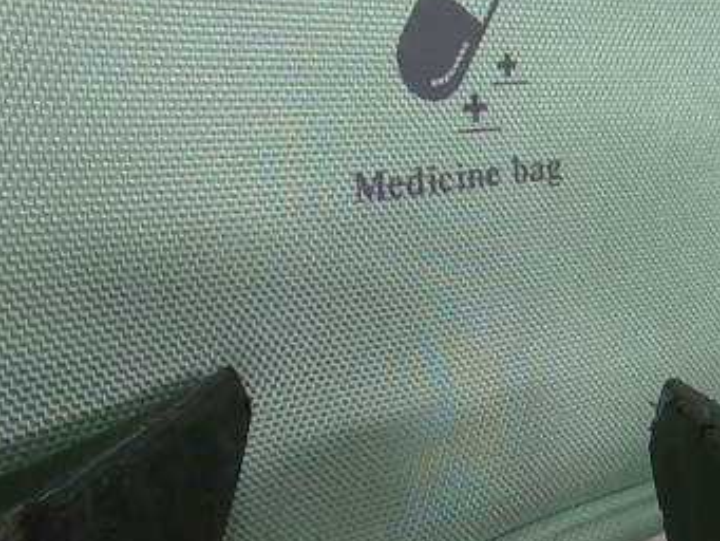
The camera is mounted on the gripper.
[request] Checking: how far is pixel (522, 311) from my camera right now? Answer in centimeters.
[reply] Maybe 18.2 centimeters.
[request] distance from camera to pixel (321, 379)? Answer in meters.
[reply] Pixel (321, 379) sits about 0.160 meters away.
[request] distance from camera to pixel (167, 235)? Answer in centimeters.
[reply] Depth: 14.7 centimeters.
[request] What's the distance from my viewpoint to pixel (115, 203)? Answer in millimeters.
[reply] It's roughly 143 millimeters from the lens.
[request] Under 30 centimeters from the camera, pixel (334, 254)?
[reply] yep
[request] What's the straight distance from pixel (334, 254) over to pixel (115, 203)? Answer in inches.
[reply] Close to 1.6 inches.
